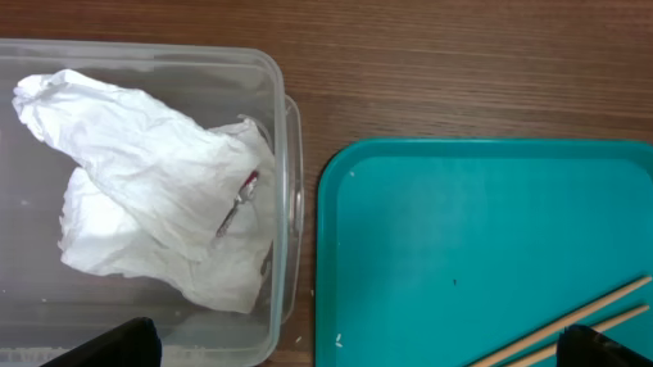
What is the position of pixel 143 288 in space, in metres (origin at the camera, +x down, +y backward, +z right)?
(0.085, -0.346, -0.147)

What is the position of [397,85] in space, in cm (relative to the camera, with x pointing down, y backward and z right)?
(-8.2, -34.8, 6.0)

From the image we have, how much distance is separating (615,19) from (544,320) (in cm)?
26.6

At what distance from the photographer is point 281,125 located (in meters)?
0.244

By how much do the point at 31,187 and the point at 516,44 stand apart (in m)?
0.418

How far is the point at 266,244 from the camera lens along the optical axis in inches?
13.02

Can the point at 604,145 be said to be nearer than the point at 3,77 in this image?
No

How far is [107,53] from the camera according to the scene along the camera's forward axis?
0.257m

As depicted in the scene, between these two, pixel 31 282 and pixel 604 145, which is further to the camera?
pixel 31 282

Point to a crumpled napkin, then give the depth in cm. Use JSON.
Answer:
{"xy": [141, 193], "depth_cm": 30.2}

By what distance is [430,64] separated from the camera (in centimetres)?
34.8

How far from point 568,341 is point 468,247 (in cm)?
25.7

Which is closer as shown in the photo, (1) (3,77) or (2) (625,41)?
(1) (3,77)

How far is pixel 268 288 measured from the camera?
1.086 ft

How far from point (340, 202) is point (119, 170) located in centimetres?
16.2

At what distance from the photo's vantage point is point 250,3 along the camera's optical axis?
14.04 inches

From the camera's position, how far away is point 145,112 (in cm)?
29.7

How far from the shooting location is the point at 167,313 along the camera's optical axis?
342mm
